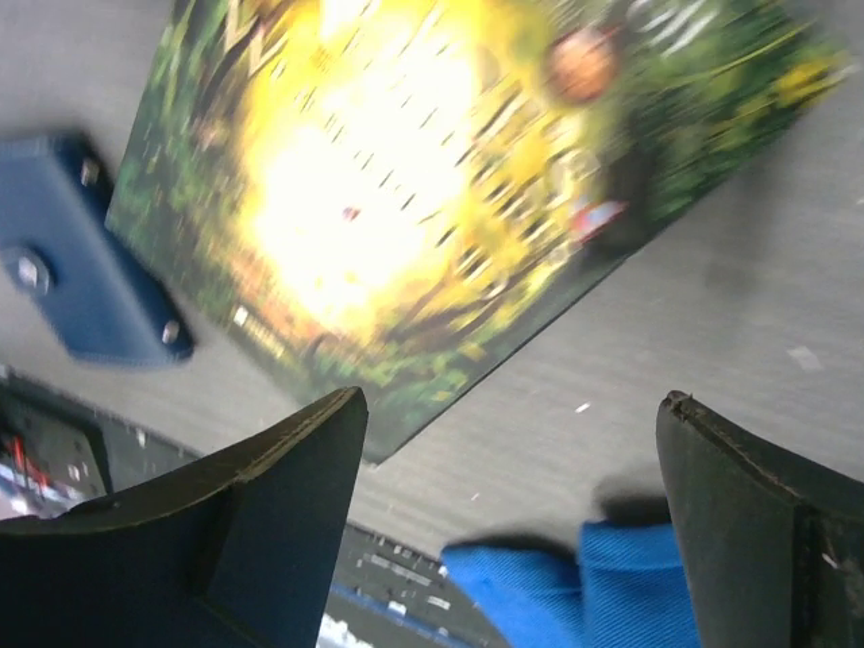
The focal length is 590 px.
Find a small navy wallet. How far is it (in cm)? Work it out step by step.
Pixel: (76, 249)
Endpoints: (10, 138), (125, 365)
Size in pixels = √((125 − 10)² + (365 − 138)²) = 254 px
True size ≈ 10.5 cm
Depth = focal length × true size ÷ size in pixels = 590 × 10.5 ÷ 254 = 24.4 cm
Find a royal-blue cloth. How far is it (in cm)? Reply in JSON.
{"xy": [602, 582], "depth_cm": 21.4}
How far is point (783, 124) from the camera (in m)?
0.133
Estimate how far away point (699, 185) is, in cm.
14.6
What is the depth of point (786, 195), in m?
0.154
